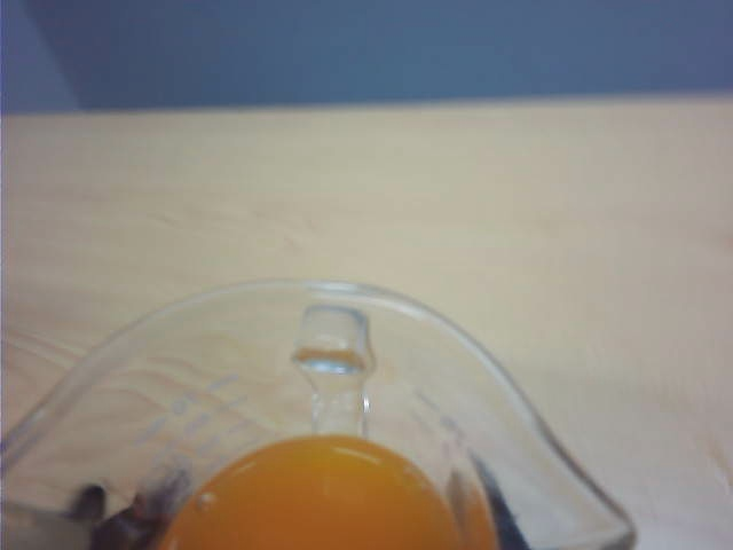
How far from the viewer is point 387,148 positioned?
0.396 metres

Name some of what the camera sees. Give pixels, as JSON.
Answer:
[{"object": "orange juice", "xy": [325, 499]}]

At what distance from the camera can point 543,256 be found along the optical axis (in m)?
0.275

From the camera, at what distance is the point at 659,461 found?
18.7 cm

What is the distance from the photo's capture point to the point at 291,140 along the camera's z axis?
43.6 centimetres

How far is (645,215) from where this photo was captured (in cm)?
28.5

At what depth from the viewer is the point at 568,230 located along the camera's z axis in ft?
0.942

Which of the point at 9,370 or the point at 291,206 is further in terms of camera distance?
the point at 291,206

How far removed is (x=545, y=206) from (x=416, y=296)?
102 mm

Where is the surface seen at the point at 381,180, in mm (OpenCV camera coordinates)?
(6, -65, 362)

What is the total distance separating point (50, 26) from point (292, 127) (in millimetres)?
328

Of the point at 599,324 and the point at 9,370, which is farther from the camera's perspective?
the point at 9,370

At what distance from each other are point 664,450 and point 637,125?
250 millimetres

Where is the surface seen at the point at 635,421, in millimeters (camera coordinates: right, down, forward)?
(100, 56, 200)

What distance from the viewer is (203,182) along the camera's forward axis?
40.4 centimetres

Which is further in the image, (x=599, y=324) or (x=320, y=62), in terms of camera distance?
(x=320, y=62)

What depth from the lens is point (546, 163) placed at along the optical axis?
1.123ft

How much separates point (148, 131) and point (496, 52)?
330 millimetres
